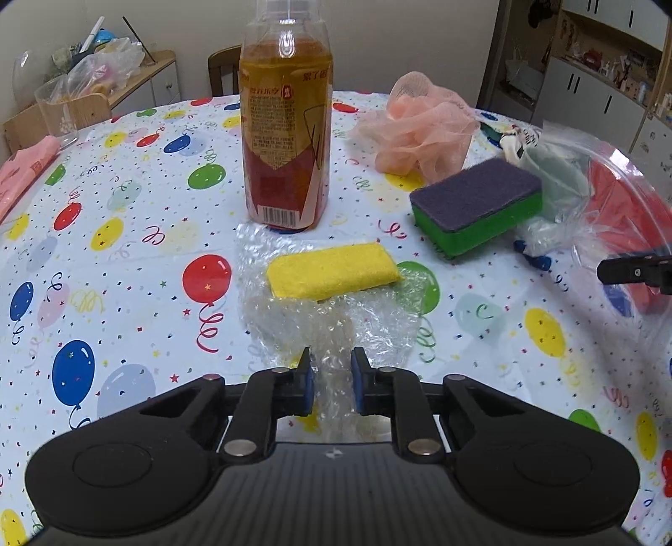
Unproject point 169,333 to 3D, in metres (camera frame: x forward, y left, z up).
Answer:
(0.183, 0.106, -0.035)

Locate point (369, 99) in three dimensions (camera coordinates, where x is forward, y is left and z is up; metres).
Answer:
(0.486, -0.065, 0.315)

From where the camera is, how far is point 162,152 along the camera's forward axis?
0.341m

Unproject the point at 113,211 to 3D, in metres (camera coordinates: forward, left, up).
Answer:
(0.262, 0.227, 0.070)

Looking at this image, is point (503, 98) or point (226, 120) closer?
point (226, 120)

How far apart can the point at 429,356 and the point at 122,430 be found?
0.556 ft

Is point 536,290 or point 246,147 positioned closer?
point 246,147

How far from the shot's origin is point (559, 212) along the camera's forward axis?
228 mm

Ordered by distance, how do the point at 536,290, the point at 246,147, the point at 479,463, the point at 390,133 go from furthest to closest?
the point at 390,133, the point at 536,290, the point at 246,147, the point at 479,463

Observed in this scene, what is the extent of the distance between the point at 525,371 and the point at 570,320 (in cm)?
7.8

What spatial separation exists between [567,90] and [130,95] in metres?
2.558

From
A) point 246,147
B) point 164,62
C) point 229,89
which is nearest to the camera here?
point 246,147

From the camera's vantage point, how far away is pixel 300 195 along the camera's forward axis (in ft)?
0.735

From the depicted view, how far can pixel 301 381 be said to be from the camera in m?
0.098

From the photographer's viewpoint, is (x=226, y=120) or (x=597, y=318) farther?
(x=226, y=120)

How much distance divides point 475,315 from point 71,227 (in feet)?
1.279

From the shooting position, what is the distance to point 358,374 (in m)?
0.108

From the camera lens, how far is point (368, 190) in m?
0.296

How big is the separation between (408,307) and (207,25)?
3.779 feet

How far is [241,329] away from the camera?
189mm

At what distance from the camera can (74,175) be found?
12.41 inches

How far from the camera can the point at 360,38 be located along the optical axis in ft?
2.939

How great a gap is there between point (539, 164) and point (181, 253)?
1.163ft
